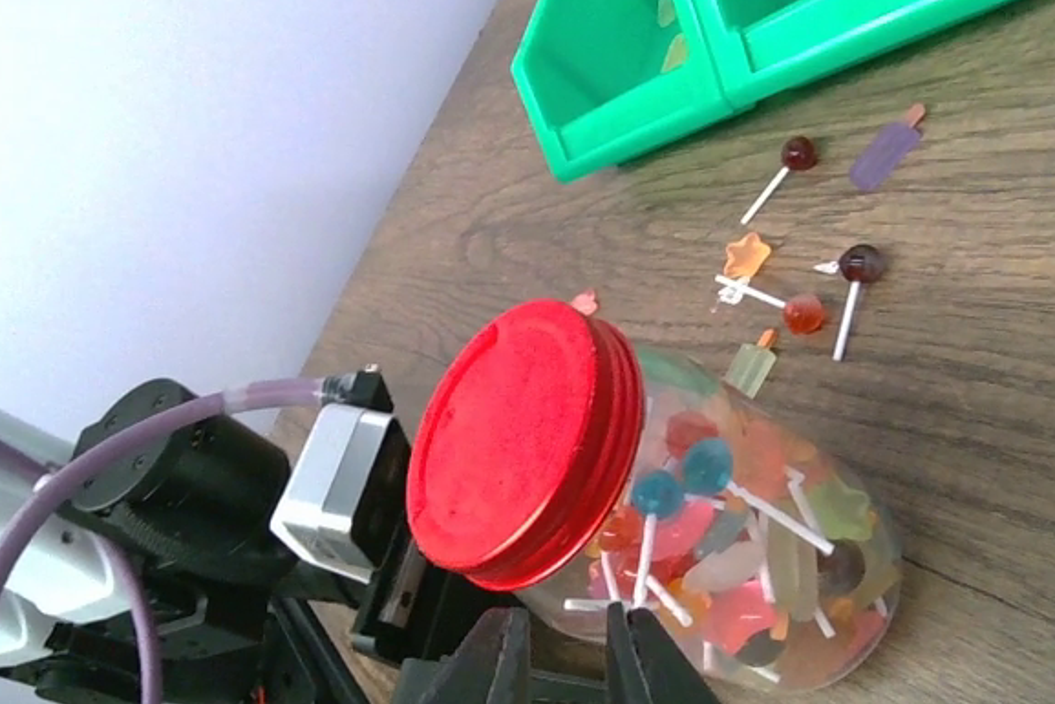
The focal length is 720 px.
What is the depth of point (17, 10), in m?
0.578
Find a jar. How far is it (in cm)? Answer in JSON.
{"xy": [587, 474], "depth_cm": 13.3}
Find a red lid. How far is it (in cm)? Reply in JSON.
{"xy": [527, 439], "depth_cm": 14.1}
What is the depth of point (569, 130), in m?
0.382
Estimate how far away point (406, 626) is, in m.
0.255
